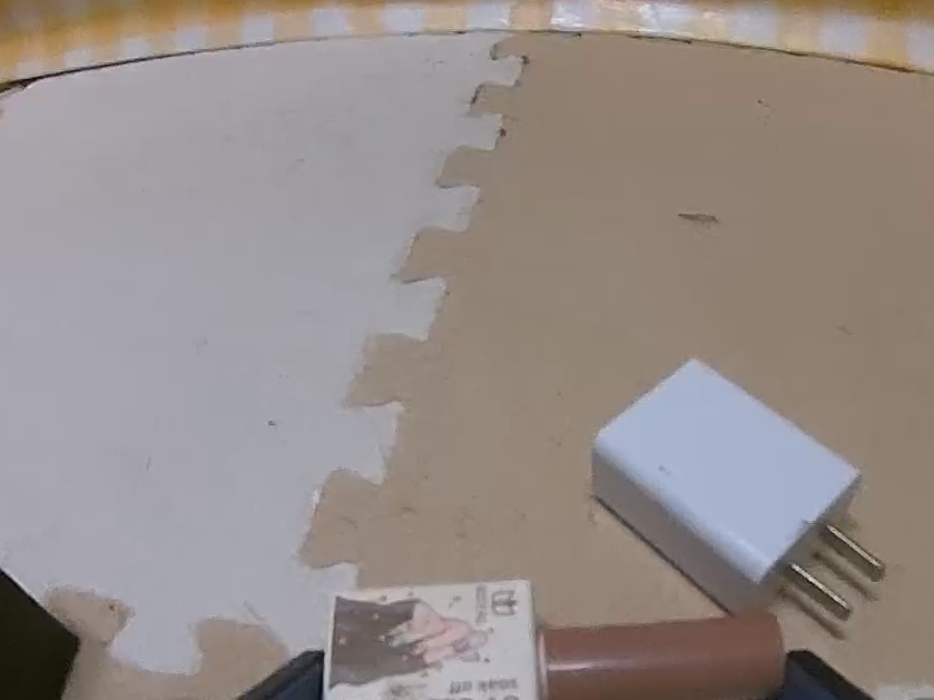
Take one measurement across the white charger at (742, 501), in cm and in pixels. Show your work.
True span ≈ 3.8 cm
Opposite edges: (682, 572), (802, 432)
Span in pixels = √((802 - 682)² + (572 - 432)²) = 184 px
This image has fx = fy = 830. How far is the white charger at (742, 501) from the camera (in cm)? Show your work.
Distance = focal length × true span / span in pixels = 830 × 3.8 / 184 = 17.1 cm
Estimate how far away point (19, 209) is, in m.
0.282
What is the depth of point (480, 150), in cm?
27.5
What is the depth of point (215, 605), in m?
0.174
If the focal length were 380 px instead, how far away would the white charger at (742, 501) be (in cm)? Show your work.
Distance = focal length × true span / span in pixels = 380 × 3.8 / 184 = 7.8 cm
